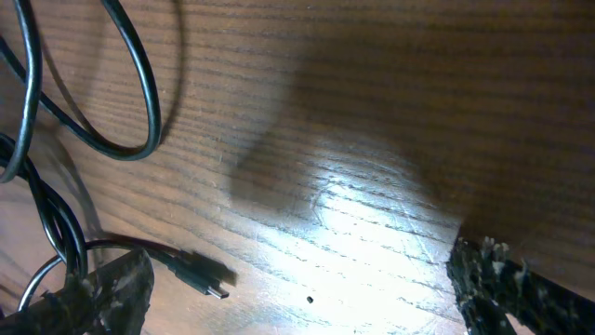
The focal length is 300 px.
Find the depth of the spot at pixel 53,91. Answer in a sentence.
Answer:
The camera is 14.4 centimeters from the spot at pixel 53,91.
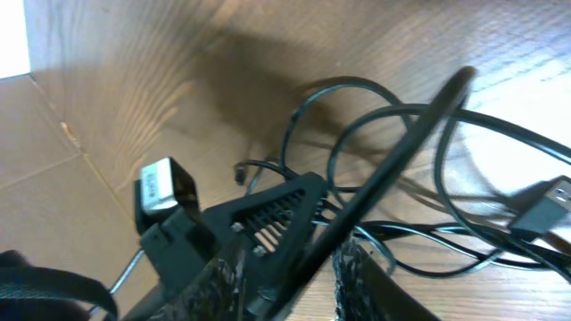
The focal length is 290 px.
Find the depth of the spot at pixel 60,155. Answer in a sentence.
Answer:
The camera is 65.4 centimeters from the spot at pixel 60,155.
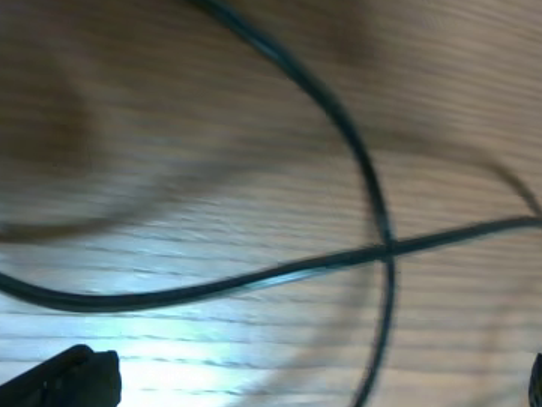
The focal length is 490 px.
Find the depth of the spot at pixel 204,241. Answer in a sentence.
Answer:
The camera is 15.6 centimeters from the spot at pixel 204,241.
